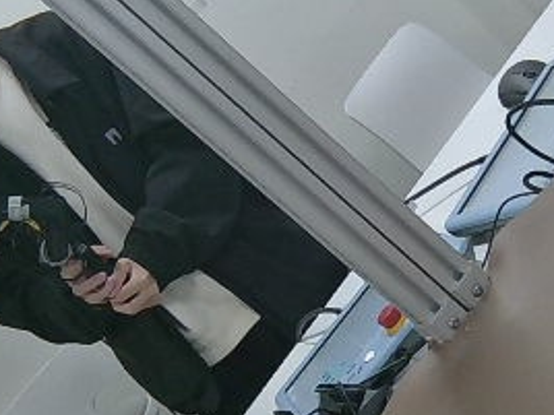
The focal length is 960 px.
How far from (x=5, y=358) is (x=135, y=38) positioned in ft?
6.571

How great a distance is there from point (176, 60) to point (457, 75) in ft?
6.161

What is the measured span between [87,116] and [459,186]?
2.148ft

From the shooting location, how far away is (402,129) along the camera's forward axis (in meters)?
2.413

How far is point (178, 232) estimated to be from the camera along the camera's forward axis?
1.533m

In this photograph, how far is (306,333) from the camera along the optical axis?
1.439 metres

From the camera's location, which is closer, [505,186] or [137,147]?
[505,186]

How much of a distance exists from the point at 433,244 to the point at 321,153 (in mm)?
113

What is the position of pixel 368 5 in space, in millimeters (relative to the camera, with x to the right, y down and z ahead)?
(279, -612, 2935)

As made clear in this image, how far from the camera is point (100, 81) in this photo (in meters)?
1.651

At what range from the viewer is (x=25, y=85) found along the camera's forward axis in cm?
164.2

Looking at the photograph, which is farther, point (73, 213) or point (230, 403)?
point (230, 403)

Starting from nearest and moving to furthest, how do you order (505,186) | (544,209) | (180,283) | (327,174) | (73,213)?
(327,174)
(544,209)
(505,186)
(73,213)
(180,283)

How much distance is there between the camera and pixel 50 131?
163.8 centimetres

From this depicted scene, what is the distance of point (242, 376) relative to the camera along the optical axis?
162.7 centimetres

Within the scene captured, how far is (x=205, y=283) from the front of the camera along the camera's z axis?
5.236 feet

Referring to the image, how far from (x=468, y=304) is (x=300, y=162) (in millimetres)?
173

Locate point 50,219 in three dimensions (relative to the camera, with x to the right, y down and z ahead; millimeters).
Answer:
(-302, 18, 1325)

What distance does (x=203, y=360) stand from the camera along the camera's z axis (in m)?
1.610

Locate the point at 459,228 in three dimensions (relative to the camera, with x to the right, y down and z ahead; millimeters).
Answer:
(219, 24, 1139)

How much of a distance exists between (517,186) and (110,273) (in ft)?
2.218

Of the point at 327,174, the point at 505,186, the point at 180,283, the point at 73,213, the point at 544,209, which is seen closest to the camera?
the point at 327,174

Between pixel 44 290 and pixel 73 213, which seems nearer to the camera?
pixel 73 213
